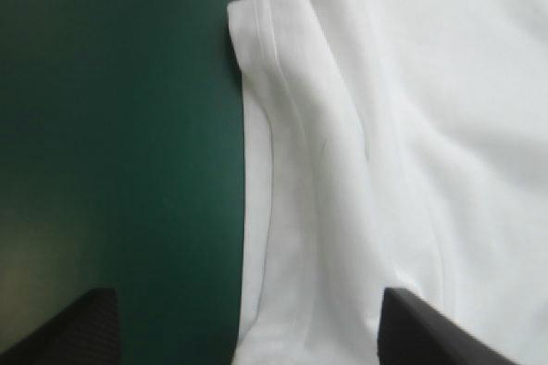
TCP correction for the T-shirt near (391,167)	0.06 m right, 0.01 m up
the T-shirt near (391,167) forward separation from fingertips along the approach axis	0.09 m
